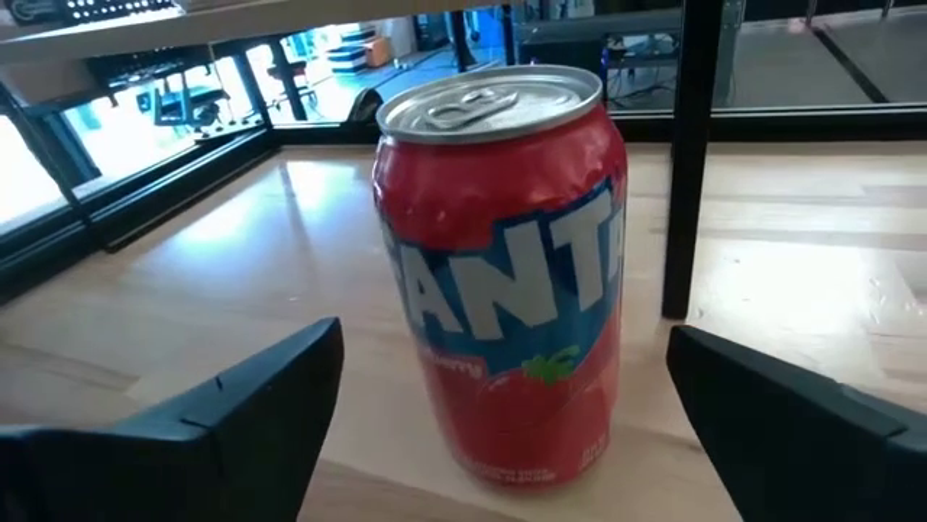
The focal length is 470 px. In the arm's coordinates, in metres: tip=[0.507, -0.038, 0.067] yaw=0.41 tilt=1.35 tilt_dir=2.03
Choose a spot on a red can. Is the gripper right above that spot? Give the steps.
Red can: pixel (504, 276)
Spot straight below the gripper: (549, 514)
Error right in the image ≈ 0.000 m
Error up in the image ≈ 0.008 m
Image right, in the arm's axes = (cos(yaw), sin(yaw)) = (cos(0.41), sin(0.41)) = (0.917, 0.399)
Image up, in the arm's axes = (-sin(yaw), cos(yaw)) = (-0.399, 0.917)
Move = error right × image right + error up × image up = 0.000 × (0.917, 0.399) + 0.008 × (-0.399, 0.917) = (-0.003, 0.007) m
New position = tip + move = (0.507, -0.038) + (-0.003, 0.007) = (0.504, -0.031) m
Length of the move = √((-0.003)² + 0.007²) = 0.008 m
Lined up (within 0.02 m)? 0.008 < 0.02, so yes
